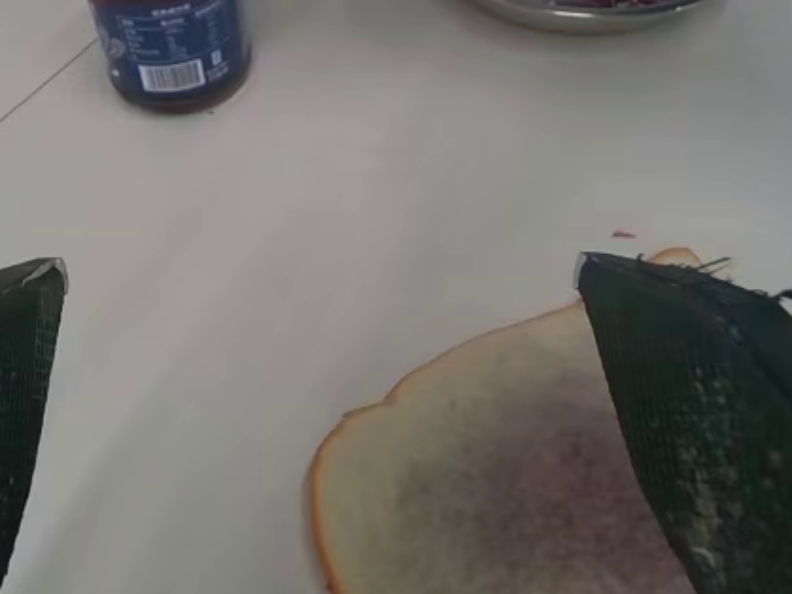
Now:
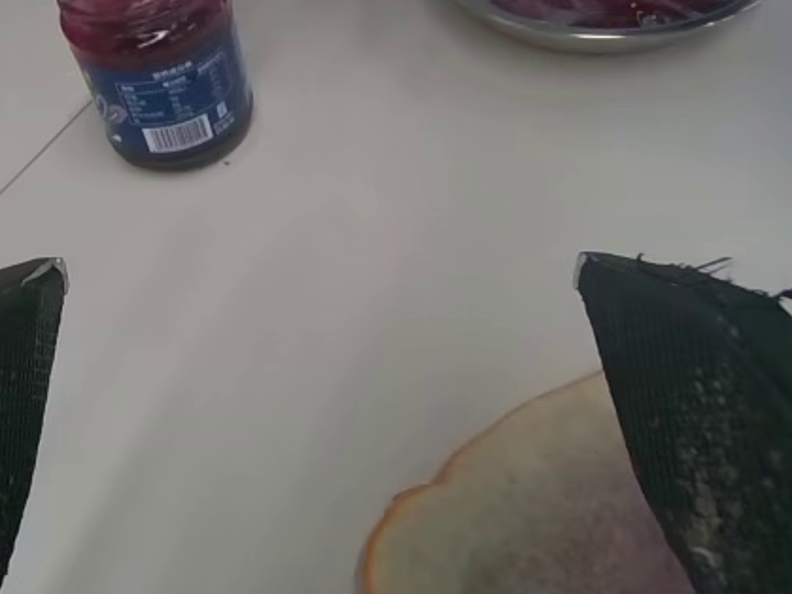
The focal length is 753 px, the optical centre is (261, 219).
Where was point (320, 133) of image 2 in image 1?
[304, 90]
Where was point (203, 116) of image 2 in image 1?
[197, 60]
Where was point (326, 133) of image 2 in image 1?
[309, 90]
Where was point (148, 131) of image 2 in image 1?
[144, 69]
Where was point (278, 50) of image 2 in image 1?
[270, 11]
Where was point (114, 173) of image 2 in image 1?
[113, 112]
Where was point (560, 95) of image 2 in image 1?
[533, 69]
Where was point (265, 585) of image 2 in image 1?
[221, 488]
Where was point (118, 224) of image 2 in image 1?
[105, 162]
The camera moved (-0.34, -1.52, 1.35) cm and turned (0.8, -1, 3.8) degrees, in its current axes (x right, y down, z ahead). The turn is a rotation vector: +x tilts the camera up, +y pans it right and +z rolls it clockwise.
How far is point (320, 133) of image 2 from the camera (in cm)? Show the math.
In image 1: (304, 90)
Lens distortion: small
Corrected for the turn = (304, 90) rotated by (-0.8, 1, -3.8) degrees = (309, 98)
Disparity in y = 98 − 133 = -35 px
Pixels from centre = 98 − 219 = -121 px
Depth = (focal length × move down − pixels from centre × move ahead) ÷ disparity = (753 × (-1.52) − (-121) × 1.35) ÷ (-35) = (-1144.56 − (-163.35)) ÷ (-35) = -981.21 ÷ (-35) = 28.0 cm
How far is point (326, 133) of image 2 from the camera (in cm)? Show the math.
In image 1: (309, 90)
Lens distortion: small
Corrected for the turn = (309, 90) rotated by (-0.8, 1, -3.8) degrees = (314, 97)
Disparity in y = 97 − 133 = -36 px
Pixels from centre = 97 − 219 = -122 px
Depth = (focal length × move down − pixels from centre × move ahead) ÷ disparity = (753 × (-1.52) − (-122) × 1.35) ÷ (-36) = (-1144.56 − (-164.7)) ÷ (-36) = -979.86 ÷ (-36) = 27.2 cm
